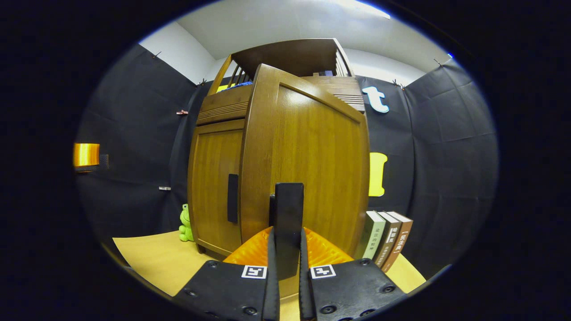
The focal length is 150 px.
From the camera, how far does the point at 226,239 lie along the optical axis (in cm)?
37.4

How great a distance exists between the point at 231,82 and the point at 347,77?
658 mm

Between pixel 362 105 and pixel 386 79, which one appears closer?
pixel 362 105

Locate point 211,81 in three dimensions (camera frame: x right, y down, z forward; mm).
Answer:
(-751, -931, 1052)

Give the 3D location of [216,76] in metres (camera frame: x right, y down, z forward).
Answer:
(-0.358, -0.501, 0.533)

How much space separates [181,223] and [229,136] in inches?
41.61

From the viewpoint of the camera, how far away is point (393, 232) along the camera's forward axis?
29.6 cm

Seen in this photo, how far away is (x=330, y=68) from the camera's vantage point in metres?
0.672

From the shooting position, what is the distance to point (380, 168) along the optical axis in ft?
2.542

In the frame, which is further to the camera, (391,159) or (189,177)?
(391,159)

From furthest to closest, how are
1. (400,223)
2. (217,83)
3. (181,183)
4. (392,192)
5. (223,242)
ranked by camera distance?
(181,183) → (392,192) → (217,83) → (223,242) → (400,223)

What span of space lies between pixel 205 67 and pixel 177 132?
4.875ft

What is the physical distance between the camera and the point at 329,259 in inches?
2.88

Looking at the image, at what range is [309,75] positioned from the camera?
0.774m

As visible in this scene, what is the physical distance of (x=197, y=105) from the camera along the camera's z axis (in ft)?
3.316

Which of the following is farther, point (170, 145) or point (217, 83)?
point (170, 145)

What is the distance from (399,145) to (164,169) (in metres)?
1.716

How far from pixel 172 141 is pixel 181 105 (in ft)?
1.319

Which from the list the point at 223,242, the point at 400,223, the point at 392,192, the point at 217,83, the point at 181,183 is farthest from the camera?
the point at 181,183

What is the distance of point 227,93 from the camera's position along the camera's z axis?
435mm

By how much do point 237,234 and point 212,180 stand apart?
20.6cm

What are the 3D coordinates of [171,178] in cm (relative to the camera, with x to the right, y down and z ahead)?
(-90.4, 13.2, 85.5)

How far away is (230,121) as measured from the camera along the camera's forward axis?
406mm
